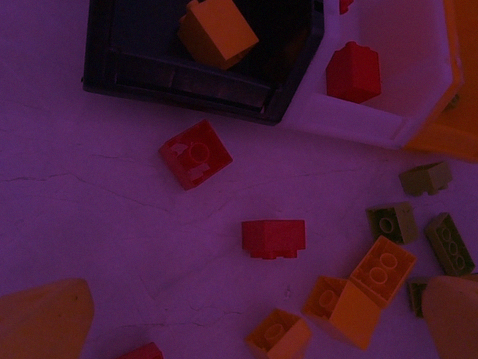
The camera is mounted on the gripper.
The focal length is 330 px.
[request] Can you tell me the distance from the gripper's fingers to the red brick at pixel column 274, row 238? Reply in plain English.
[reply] From the fingertips, the distance to the red brick at pixel column 274, row 238 comes to 11.4 cm.
